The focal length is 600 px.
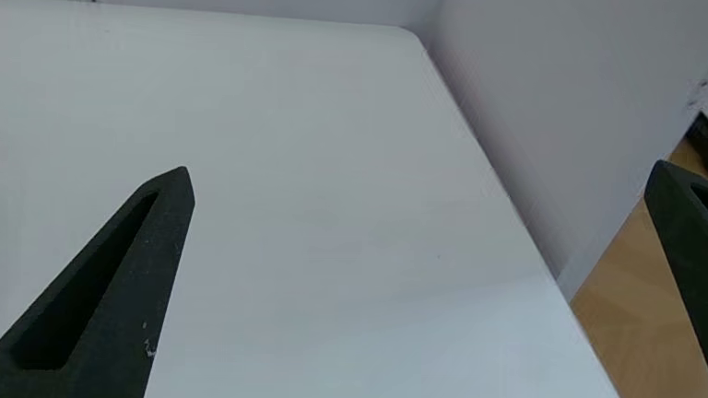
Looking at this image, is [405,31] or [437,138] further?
[405,31]

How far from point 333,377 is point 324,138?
232 mm

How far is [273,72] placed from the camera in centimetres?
57.8

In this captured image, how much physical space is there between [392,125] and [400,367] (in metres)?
0.259

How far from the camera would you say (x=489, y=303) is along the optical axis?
0.394 meters

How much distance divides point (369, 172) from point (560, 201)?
154mm

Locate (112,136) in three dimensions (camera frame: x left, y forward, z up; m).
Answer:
(0.183, 0.454, 0.047)

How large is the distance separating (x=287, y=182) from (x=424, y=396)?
0.643 ft

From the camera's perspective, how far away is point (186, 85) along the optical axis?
0.531 m

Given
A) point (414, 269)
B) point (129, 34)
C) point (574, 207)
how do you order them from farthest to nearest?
1. point (129, 34)
2. point (574, 207)
3. point (414, 269)

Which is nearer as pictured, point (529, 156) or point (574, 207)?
point (574, 207)

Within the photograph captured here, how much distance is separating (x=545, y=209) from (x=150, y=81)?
0.356 m

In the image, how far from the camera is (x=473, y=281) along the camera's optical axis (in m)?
0.406

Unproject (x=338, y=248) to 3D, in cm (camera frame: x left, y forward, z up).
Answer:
(1.0, 40.8, -3.4)

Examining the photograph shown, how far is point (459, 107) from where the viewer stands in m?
0.648

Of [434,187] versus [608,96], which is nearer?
[608,96]

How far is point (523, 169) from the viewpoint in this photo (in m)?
0.522

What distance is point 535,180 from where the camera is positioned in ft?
1.650

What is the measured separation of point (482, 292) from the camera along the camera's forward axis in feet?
1.314

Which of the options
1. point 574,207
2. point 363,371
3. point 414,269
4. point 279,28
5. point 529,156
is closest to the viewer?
point 363,371

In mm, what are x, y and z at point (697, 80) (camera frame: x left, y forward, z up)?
(-204, 349, 70)

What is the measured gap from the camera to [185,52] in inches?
22.60

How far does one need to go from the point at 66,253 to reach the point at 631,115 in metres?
0.373
